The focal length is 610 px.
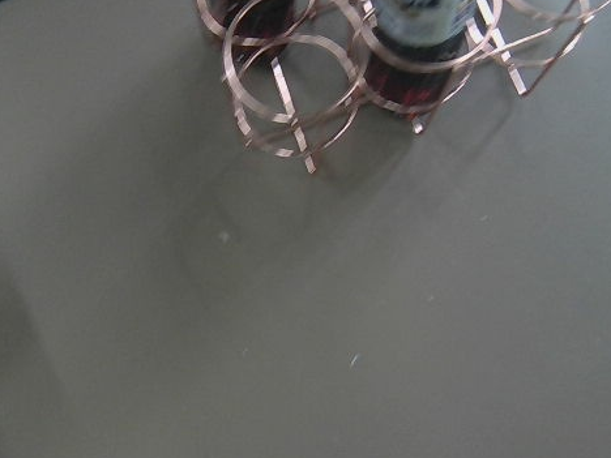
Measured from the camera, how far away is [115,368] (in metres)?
0.380

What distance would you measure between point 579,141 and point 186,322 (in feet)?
0.968

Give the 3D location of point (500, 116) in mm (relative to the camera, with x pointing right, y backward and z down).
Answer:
(137, -429, -79)

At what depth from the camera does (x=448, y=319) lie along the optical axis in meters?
0.388

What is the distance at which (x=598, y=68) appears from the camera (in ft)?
1.442

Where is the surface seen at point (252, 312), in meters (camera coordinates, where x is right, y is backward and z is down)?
(-0.034, -0.391, 0.054)

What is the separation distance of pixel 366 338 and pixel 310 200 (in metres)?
0.101

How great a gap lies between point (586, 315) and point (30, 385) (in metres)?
0.356

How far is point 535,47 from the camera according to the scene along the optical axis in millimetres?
446

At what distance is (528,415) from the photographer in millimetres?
371

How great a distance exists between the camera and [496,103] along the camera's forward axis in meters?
0.432

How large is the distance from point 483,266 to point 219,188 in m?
0.184

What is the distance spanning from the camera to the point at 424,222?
1.340 ft

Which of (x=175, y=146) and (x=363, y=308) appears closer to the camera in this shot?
(x=363, y=308)

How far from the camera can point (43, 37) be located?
1.491 feet

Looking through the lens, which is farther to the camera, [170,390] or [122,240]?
[122,240]

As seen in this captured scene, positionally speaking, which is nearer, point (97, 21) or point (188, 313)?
point (188, 313)

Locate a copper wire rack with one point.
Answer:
(294, 144)
